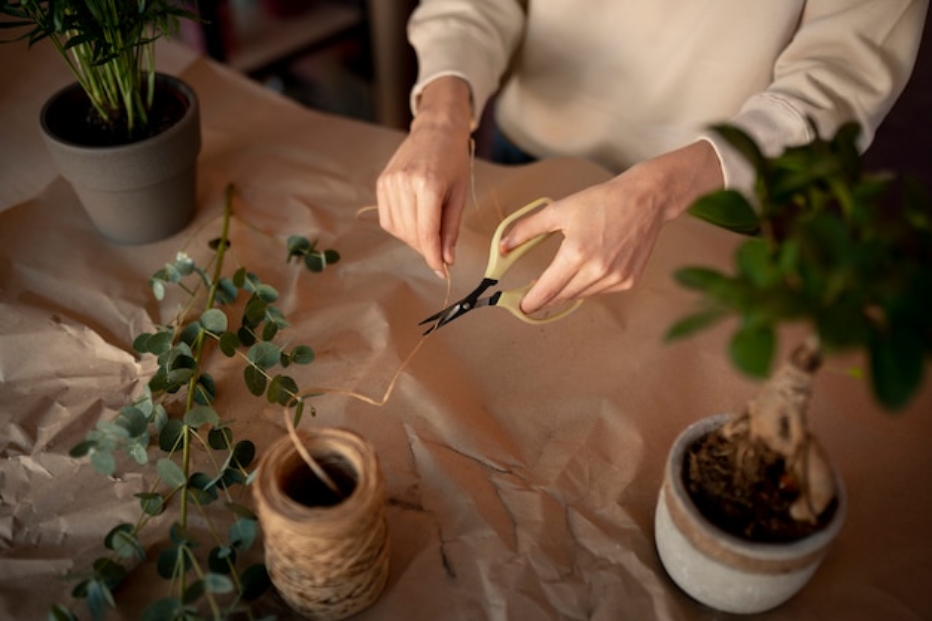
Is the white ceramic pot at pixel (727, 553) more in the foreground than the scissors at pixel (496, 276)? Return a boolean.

true

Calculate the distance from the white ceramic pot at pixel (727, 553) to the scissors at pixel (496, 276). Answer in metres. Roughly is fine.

about 0.29 m

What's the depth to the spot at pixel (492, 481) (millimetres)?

about 844 mm

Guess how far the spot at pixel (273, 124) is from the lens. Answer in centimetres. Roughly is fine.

about 118 cm

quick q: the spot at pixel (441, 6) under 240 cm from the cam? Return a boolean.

true

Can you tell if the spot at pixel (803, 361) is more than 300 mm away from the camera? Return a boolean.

true

